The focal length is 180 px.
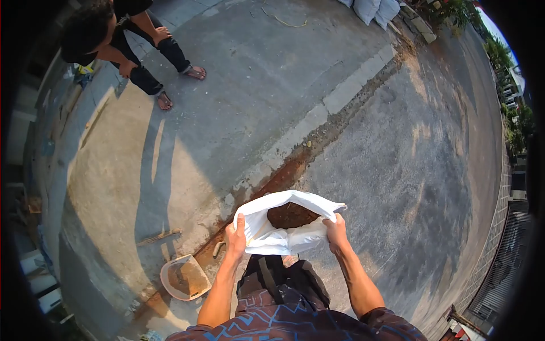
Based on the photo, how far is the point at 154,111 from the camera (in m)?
1.105

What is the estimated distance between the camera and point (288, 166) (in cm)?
129.9

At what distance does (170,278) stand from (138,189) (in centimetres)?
83.8

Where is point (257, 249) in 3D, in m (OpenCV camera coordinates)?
(-0.049, 0.227, 0.495)

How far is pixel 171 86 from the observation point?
1132 mm

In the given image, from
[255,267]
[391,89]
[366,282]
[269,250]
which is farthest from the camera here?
[391,89]

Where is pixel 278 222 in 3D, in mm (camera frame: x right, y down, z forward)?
(22, 231, 823)

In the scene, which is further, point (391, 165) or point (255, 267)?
point (391, 165)

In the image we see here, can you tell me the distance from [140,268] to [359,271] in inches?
72.33

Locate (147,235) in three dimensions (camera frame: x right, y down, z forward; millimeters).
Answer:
(-1092, 528, 1156)

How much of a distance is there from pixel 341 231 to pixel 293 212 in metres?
0.345

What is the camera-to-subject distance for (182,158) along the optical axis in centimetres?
118.4

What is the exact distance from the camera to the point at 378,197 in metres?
1.343

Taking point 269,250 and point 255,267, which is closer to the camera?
point 269,250

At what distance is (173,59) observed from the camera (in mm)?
900

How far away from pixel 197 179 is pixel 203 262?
687mm

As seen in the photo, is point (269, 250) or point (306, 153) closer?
point (269, 250)

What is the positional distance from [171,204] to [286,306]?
46.12 inches

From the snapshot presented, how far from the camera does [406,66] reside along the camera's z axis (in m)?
1.303

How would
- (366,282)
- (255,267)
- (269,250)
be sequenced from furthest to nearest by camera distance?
(255,267)
(269,250)
(366,282)

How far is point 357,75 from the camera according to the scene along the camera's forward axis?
1277 mm

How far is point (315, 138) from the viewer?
1.291 meters

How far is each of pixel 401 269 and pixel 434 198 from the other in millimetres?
907
